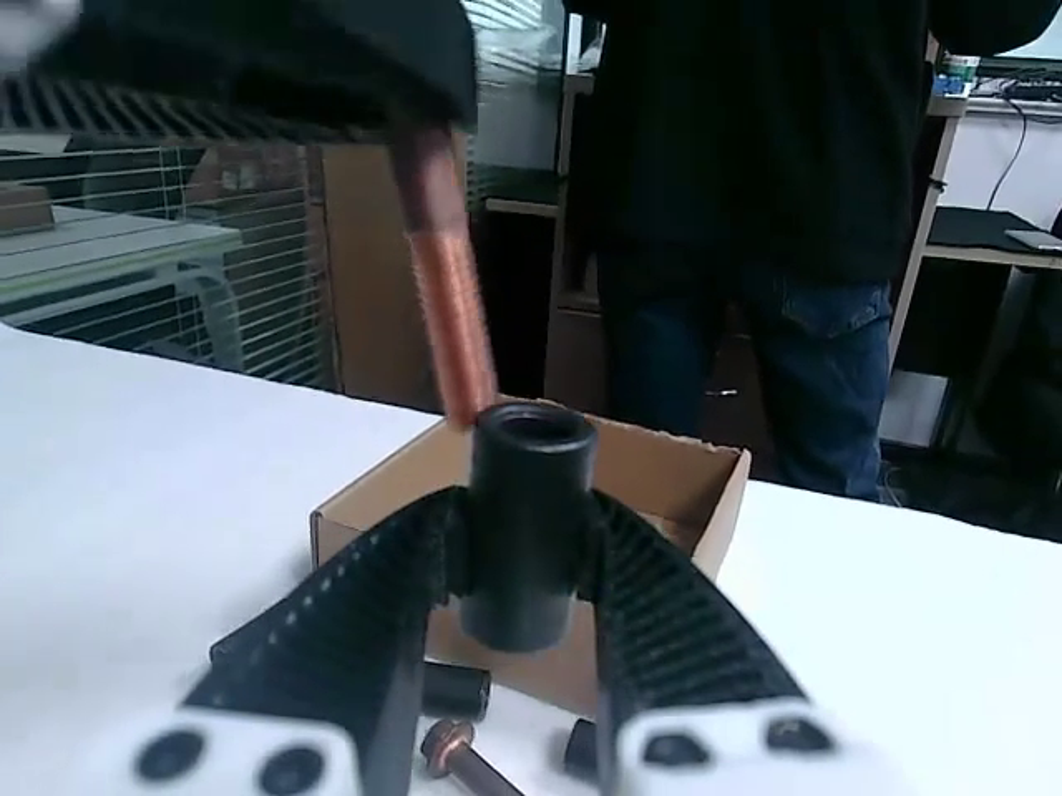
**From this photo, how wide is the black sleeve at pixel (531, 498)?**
20 millimetres

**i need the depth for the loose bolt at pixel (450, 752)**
272 millimetres

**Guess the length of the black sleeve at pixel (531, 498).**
44 millimetres

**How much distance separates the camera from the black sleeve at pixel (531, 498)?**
121 millimetres

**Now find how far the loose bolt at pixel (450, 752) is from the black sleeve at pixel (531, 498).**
190 millimetres

